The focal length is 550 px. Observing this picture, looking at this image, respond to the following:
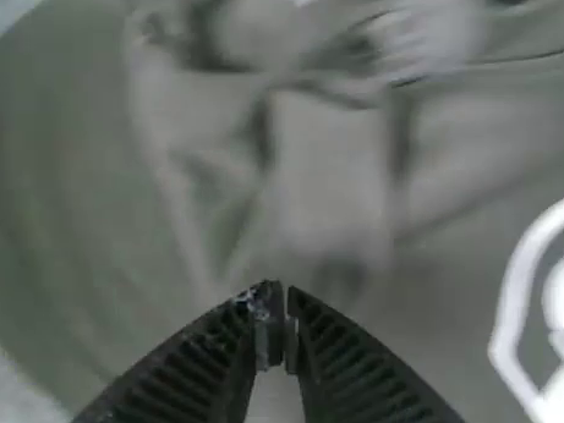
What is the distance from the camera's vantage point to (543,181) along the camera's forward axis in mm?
146

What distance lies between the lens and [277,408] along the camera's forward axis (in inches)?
6.61

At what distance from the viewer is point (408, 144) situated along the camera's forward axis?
14.4cm

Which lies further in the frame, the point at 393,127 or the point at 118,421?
the point at 393,127

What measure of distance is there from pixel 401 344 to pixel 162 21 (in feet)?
0.364

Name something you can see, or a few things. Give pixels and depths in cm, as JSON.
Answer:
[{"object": "bunched olive shirt", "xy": [285, 149], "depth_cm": 14.5}]

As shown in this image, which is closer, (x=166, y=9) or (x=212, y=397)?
(x=212, y=397)

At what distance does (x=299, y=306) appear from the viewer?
12.4cm

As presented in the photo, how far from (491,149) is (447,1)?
0.129 ft

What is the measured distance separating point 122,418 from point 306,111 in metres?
0.085

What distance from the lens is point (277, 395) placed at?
0.166m

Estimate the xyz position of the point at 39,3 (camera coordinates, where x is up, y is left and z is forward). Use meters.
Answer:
(0.052, 0.060, 0.142)

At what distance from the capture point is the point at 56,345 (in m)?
0.167

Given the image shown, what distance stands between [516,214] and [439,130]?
0.033 m

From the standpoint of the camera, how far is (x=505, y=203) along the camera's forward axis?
0.485 feet

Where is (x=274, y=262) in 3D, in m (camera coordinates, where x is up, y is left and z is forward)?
(-0.014, 0.002, 0.156)

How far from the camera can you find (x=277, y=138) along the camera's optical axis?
144 mm

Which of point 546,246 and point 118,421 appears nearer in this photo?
point 118,421
